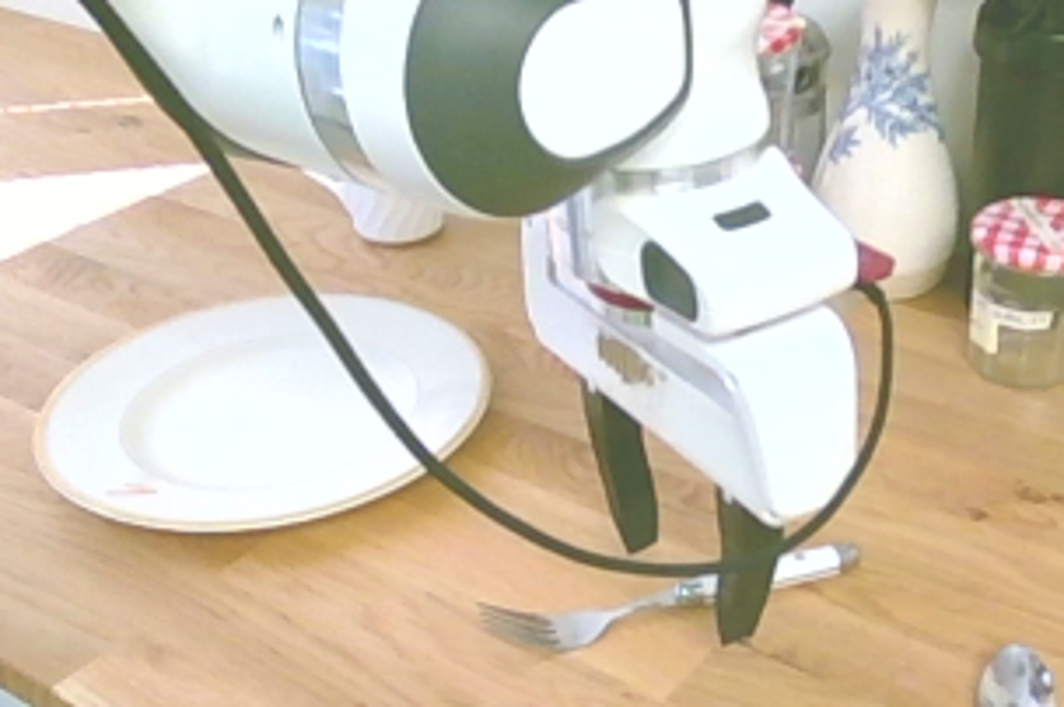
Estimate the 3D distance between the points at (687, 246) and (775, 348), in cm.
4.6
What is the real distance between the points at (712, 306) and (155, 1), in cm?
19.3
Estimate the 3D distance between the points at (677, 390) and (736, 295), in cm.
8.2
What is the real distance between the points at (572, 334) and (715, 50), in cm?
16.9
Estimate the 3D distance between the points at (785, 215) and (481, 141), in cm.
13.6
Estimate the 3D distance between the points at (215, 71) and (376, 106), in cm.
7.0
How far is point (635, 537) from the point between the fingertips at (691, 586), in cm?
4.1
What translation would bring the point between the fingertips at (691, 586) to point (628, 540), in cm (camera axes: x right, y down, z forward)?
-3.0, -2.1, 1.8
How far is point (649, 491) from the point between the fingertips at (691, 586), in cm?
5.0
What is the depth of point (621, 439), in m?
0.626
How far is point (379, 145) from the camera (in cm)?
40.1
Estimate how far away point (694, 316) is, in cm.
47.3
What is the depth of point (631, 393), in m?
0.572
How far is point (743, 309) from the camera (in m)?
0.464
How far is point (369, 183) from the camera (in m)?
0.432
